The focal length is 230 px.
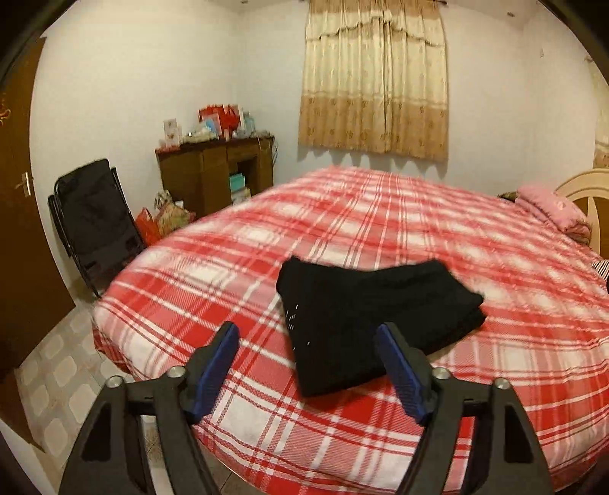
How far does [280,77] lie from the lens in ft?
6.206

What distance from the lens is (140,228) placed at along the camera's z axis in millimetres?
1301

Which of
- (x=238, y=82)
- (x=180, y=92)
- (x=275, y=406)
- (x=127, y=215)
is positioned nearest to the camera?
(x=275, y=406)

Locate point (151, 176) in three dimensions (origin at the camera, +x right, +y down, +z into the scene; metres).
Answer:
(-1.273, -0.703, 1.514)

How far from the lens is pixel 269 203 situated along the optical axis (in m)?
0.608

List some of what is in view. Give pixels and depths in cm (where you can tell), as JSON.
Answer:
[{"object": "red-and-white plaid bedspread", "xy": [438, 229], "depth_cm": 55.6}, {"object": "black knit pants", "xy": [375, 324]}]

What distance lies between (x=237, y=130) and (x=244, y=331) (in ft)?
7.855

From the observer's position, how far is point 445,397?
0.058m

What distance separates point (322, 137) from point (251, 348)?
2.261 metres

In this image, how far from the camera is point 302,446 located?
0.520ft

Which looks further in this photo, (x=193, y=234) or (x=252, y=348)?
(x=193, y=234)

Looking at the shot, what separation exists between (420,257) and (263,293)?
31.2cm

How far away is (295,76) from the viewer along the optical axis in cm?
185.3

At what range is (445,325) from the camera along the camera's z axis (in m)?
0.249

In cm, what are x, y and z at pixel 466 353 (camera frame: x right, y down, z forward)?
(19.9, 11.3, 22.6)

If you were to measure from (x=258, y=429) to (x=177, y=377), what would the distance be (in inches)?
5.78

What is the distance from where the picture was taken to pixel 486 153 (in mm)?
1557

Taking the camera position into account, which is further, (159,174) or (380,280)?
(159,174)
